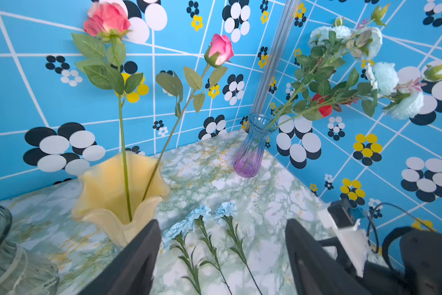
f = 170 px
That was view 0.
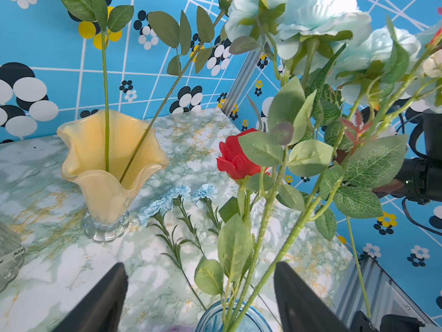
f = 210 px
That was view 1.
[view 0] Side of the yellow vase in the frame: left.
